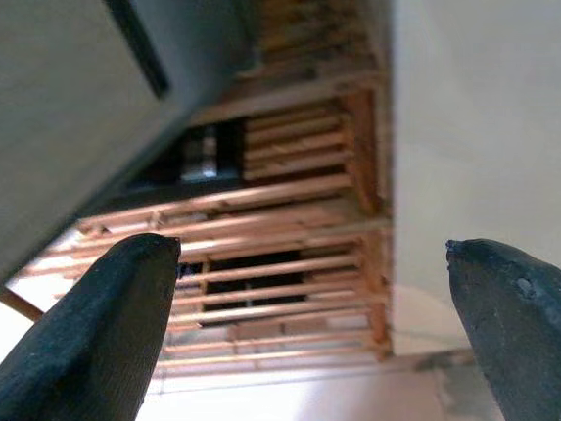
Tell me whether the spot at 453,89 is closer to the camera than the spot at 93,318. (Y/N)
N.

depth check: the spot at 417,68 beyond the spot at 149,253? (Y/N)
Y.

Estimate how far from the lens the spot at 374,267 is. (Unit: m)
0.553 meters.

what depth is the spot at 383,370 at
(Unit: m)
0.792 meters.

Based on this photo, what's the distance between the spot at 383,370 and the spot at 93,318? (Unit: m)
0.825 meters.

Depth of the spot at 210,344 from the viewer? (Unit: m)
0.871 meters.

